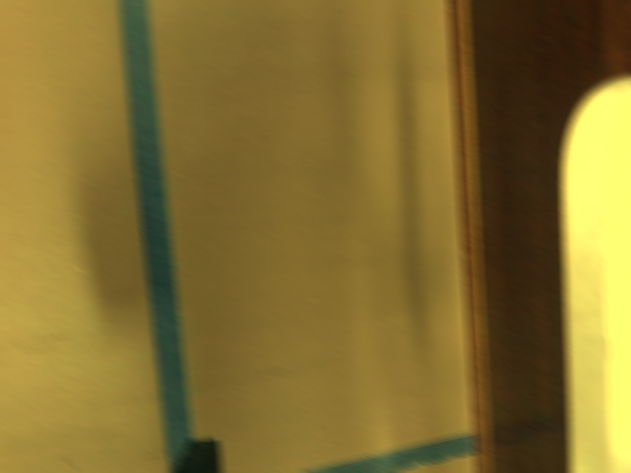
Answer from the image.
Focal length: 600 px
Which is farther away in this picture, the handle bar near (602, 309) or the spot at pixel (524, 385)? spot at pixel (524, 385)
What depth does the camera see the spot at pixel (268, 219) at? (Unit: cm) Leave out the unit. 24.4
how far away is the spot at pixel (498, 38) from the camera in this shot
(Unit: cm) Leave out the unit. 22.5
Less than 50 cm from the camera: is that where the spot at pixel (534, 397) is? yes
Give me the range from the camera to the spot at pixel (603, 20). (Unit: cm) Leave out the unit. 17.2
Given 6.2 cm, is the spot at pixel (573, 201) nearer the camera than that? no
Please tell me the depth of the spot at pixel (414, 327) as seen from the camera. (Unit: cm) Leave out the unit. 26.5
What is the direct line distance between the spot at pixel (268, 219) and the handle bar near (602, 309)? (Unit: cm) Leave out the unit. 15.0
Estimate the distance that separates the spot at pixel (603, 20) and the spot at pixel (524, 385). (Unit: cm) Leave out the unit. 13.8
